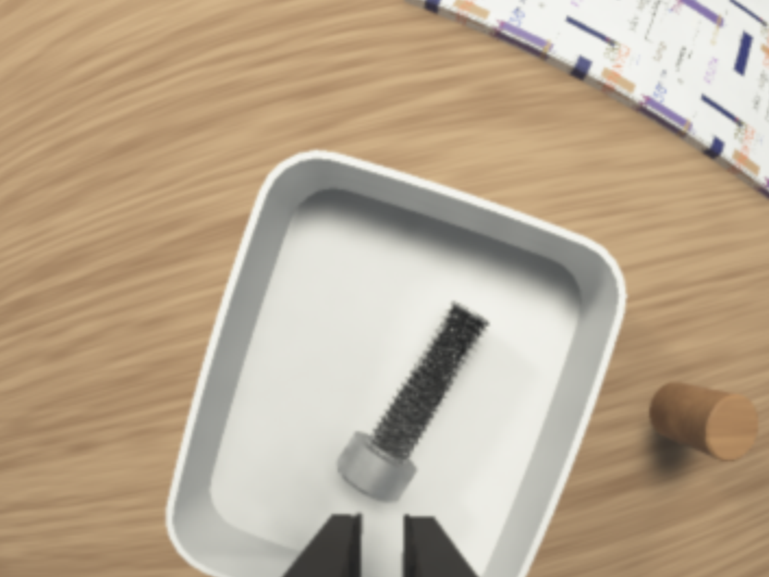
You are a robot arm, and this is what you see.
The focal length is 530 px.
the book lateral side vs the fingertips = Right.
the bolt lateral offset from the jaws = 1.1cm to the right.
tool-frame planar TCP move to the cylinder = 12.5cm to the right and 2.1cm up.
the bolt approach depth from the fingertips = 8.1cm.
